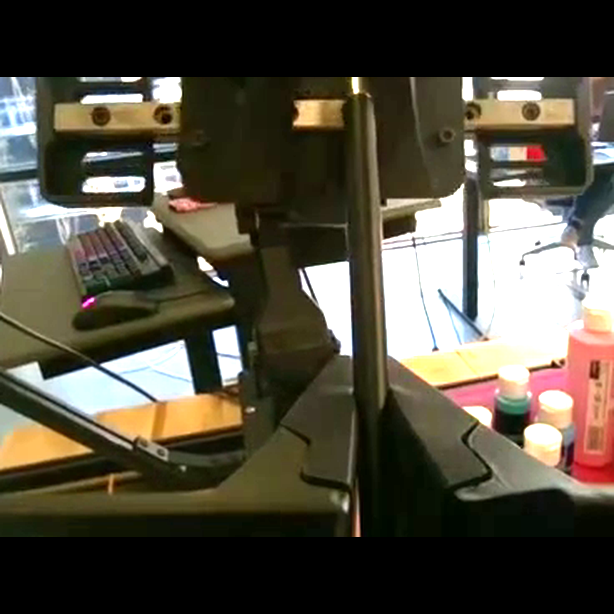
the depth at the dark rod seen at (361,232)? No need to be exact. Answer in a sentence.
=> The range from the camera to the dark rod seen at (361,232) is 9 centimetres.
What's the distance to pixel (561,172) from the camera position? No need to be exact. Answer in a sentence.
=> From the viewpoint of this photo, pixel (561,172) is 19 centimetres away.
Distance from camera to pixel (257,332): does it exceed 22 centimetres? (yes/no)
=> Yes.
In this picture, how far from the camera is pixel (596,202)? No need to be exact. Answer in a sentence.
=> The camera sees pixel (596,202) at a depth of 271 centimetres.
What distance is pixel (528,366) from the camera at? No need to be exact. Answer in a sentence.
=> Pixel (528,366) is at a depth of 69 centimetres.
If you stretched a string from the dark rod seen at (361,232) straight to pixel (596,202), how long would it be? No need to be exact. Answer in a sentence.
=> Measured point to point, the dark rod seen at (361,232) and pixel (596,202) are 305 centimetres apart.
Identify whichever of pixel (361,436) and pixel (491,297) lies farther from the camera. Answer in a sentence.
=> Between pixel (491,297) and pixel (361,436), the one that lies farther from the camera is pixel (491,297).
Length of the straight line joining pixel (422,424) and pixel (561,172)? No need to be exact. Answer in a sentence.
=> From pixel (422,424) to pixel (561,172) it is 15 centimetres.
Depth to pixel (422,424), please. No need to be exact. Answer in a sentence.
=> In this image, the depth of pixel (422,424) is roughly 7 centimetres.
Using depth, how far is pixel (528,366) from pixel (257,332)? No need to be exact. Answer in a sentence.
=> Between pixel (528,366) and pixel (257,332), the distance is 37 centimetres.
